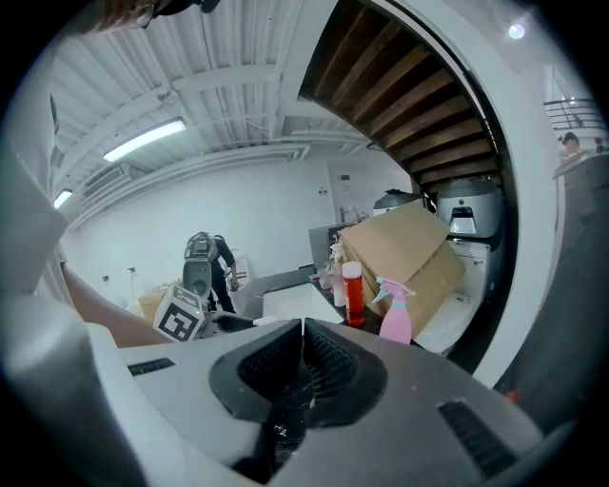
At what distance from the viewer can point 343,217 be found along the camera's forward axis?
3.07 metres

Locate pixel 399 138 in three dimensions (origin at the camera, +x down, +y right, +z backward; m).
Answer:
(-1.351, 1.179, -1.351)

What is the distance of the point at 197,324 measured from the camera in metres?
0.17

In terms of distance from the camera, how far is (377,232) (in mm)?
491

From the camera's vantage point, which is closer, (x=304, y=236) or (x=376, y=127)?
(x=376, y=127)

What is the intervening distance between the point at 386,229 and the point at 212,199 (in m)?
2.79

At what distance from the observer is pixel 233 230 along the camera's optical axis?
8.051 feet

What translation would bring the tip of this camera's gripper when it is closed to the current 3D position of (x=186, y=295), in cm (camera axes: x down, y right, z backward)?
(3.7, -20.9, -10.5)

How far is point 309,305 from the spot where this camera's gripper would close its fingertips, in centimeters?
58.9

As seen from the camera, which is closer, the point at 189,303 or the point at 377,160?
the point at 189,303

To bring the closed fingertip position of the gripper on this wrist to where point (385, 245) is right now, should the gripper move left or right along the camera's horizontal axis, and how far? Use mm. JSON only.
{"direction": "right", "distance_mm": 286}

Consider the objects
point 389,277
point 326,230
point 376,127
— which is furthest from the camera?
point 376,127

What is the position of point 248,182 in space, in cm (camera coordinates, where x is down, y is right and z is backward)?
(-118.7, -104.2, -243.0)

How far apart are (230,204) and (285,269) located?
163.2 centimetres

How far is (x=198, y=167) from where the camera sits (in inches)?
76.80

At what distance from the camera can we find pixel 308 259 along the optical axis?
2.93 m

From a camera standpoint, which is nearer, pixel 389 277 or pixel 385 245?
pixel 389 277

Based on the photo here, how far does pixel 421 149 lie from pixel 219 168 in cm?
319.7

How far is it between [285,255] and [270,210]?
2.978ft

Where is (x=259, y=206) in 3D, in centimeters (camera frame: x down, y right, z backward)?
(-72.7, -84.7, -253.8)

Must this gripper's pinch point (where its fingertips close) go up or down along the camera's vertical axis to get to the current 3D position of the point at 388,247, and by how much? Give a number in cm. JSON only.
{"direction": "up", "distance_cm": 4.7}

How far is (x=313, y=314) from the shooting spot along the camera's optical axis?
1.878ft

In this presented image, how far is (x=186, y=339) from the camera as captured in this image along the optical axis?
0.535 feet

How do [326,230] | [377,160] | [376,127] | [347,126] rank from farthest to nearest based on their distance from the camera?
[377,160]
[347,126]
[376,127]
[326,230]

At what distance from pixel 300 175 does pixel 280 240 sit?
1352 millimetres

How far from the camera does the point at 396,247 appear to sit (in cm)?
45.1

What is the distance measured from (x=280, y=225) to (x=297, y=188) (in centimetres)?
81.0
